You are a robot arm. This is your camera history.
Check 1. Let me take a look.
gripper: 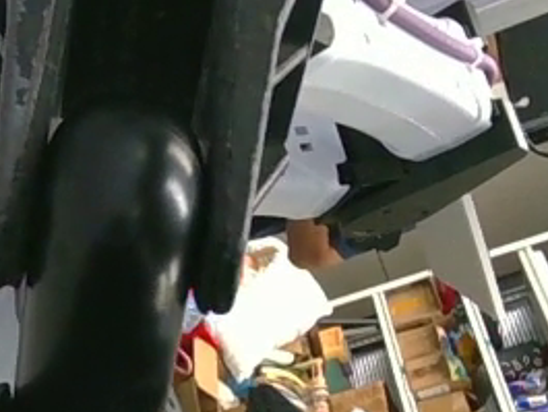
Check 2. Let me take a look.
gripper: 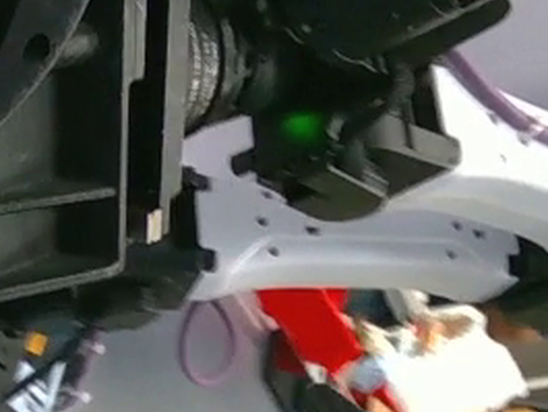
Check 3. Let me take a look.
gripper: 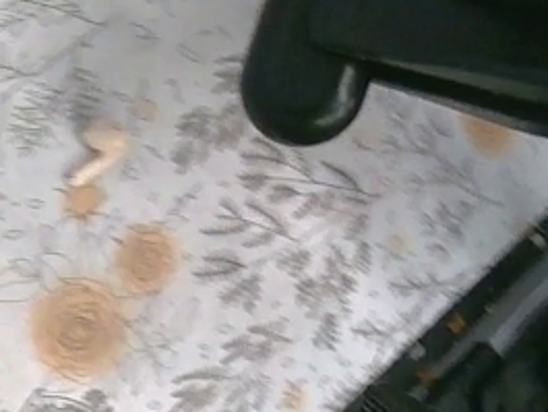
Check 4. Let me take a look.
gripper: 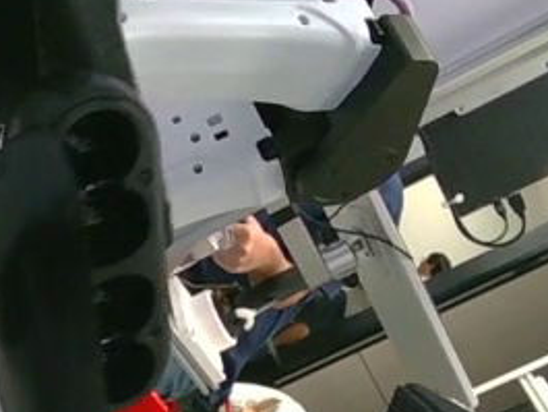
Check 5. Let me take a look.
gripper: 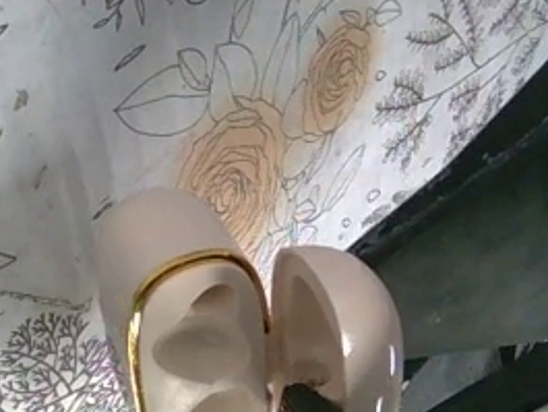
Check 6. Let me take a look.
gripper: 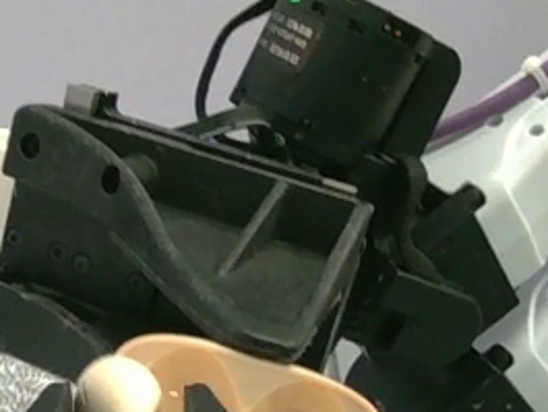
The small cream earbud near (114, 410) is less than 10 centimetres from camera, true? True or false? false
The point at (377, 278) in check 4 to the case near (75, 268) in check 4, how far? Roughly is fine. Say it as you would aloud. one hundred two centimetres
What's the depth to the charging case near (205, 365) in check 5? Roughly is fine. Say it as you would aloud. fifteen centimetres
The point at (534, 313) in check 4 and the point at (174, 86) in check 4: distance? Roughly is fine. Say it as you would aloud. four hundred seventy-eight centimetres
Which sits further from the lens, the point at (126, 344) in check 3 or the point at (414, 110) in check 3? the point at (414, 110) in check 3
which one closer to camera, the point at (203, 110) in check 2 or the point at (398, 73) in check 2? the point at (203, 110) in check 2
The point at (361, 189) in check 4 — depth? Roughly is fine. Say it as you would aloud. fifty-two centimetres
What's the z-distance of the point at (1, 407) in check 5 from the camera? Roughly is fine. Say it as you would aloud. sixteen centimetres
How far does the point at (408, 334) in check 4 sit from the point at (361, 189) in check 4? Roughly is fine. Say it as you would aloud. sixty-six centimetres
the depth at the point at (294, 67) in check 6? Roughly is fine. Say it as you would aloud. thirty-two centimetres
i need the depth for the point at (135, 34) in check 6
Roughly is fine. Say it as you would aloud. sixty-eight centimetres
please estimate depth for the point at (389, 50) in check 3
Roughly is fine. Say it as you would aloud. twenty-six centimetres
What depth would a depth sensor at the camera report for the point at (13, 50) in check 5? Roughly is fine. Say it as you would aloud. thirteen centimetres
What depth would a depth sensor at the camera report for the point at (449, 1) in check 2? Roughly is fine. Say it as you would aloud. twenty-eight centimetres
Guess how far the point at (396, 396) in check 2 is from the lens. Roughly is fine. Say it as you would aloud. three hundred fifty-nine centimetres
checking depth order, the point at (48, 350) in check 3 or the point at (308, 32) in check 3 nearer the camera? the point at (308, 32) in check 3
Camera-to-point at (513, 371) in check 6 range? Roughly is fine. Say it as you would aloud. forty-one centimetres
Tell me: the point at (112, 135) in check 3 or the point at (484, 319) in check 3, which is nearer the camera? the point at (112, 135) in check 3
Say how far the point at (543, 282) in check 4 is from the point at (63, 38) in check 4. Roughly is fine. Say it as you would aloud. five hundred fifteen centimetres
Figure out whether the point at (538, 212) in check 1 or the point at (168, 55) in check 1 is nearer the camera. the point at (168, 55) in check 1
